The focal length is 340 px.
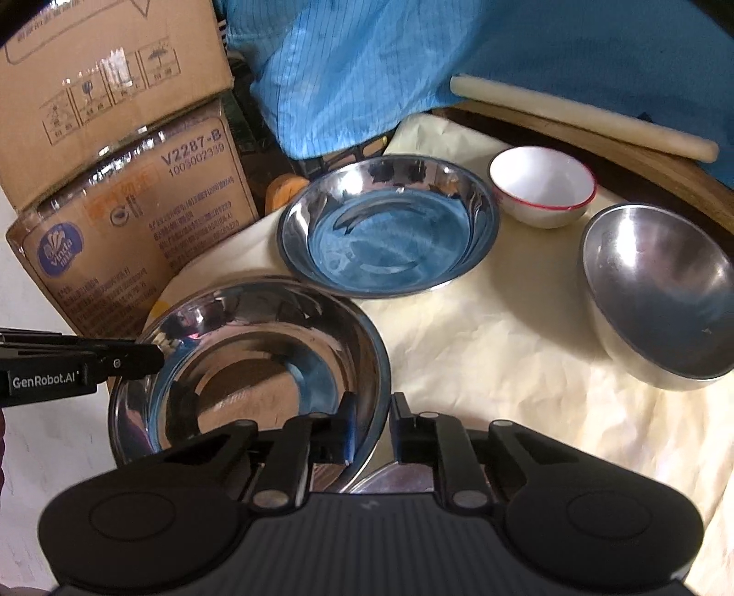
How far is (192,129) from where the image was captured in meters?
0.21

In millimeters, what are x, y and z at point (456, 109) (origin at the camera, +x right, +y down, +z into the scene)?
(83, -203, 281)

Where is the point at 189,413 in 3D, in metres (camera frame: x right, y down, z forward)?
(-0.102, 0.054, 0.168)

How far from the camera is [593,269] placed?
0.521 ft

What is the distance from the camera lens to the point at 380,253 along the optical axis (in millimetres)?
248

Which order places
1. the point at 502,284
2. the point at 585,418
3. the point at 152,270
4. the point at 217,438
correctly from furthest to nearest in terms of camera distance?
the point at 152,270 → the point at 502,284 → the point at 585,418 → the point at 217,438

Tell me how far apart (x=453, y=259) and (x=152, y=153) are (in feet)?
0.77

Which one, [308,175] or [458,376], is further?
[308,175]

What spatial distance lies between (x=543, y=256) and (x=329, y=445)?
19.7 cm

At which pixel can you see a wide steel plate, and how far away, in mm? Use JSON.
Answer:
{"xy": [248, 362], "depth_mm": 189}

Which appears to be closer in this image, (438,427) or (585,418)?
(438,427)

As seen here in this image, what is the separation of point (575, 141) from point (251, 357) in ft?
0.92

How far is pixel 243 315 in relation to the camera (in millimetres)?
195

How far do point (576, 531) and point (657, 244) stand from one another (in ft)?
0.66

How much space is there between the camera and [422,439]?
0.315 feet

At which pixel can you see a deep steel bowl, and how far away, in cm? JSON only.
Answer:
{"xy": [661, 294], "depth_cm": 15.5}

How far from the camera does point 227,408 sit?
0.575ft

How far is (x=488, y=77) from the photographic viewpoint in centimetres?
23.6

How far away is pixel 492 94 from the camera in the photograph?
22.6 centimetres

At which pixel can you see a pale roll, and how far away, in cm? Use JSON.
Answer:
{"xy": [578, 117], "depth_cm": 18.9}
